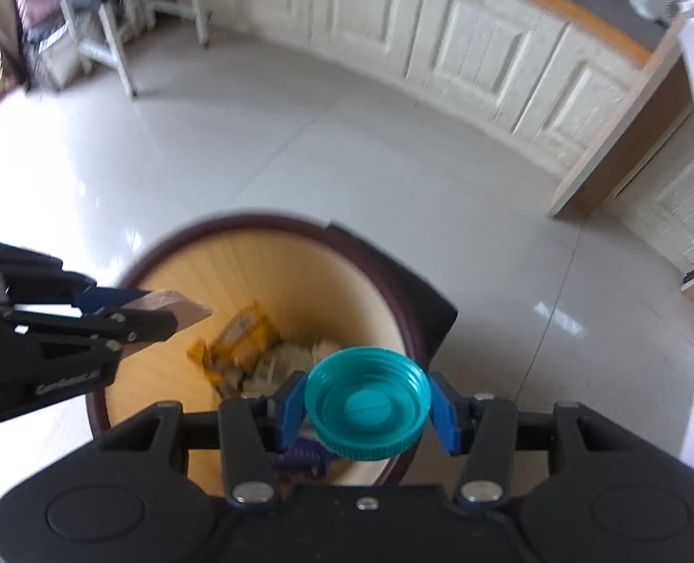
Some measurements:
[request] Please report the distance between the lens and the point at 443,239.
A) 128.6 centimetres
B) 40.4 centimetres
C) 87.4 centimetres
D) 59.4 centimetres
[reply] C
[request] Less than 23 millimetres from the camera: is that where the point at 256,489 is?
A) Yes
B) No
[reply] B
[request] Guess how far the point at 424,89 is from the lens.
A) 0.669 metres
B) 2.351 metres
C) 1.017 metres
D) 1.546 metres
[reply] C
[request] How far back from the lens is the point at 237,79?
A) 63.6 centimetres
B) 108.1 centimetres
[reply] B
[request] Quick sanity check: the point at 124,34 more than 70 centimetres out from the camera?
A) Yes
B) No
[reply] A
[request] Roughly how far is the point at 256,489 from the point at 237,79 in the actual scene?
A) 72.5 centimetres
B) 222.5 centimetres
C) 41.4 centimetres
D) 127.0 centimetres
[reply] D
